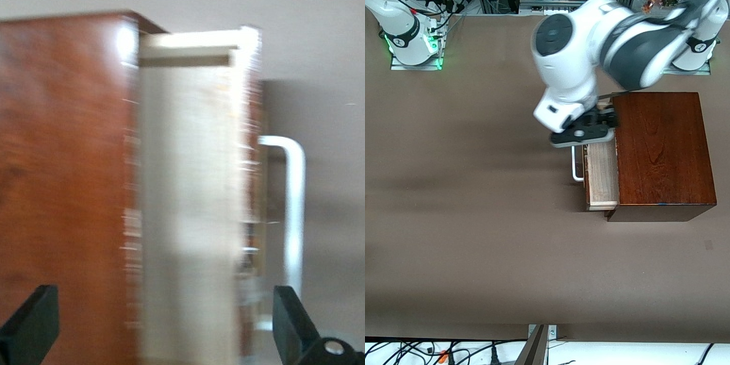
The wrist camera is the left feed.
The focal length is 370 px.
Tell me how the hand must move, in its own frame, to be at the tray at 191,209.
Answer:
1.2 cm right, 0.5 cm up and 14.2 cm forward
